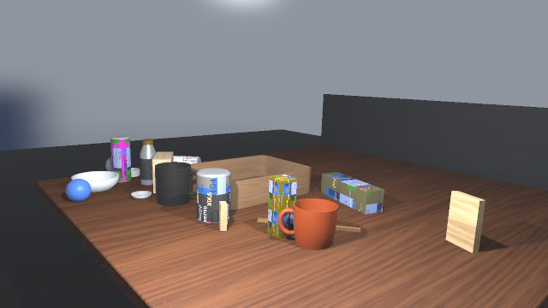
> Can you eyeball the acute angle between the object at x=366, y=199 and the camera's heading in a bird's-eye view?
27 deg
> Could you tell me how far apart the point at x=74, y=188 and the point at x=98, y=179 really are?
7.8 inches
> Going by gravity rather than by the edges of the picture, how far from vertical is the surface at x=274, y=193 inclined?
0 deg
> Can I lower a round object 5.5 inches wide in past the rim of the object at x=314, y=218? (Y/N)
N
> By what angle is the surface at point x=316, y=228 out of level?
87 deg
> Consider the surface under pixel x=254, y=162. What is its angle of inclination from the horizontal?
90 deg
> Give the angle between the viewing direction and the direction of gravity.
79 deg
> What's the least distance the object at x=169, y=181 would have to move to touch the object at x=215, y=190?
3.0 inches
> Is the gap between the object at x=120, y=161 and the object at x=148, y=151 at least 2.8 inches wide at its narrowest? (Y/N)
N
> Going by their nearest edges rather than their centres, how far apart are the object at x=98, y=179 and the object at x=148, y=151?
2.4 inches
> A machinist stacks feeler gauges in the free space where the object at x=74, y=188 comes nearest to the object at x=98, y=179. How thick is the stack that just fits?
1.3 inches
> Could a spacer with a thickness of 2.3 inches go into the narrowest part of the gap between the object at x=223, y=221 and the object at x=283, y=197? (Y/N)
Y
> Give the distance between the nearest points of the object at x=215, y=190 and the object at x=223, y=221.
0.6 inches
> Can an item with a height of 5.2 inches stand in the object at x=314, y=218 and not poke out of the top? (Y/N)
N
